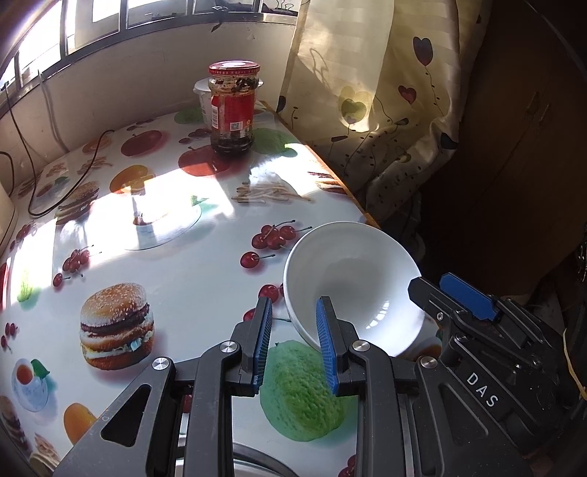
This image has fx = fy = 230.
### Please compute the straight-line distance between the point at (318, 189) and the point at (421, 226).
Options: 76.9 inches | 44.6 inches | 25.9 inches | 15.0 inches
25.9 inches

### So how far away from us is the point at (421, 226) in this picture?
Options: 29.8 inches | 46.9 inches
29.8 inches

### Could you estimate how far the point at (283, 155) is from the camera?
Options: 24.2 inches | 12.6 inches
12.6 inches

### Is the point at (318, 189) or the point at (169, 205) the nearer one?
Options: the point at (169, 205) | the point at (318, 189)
the point at (169, 205)

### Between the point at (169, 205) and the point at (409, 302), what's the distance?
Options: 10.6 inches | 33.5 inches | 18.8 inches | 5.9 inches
10.6 inches

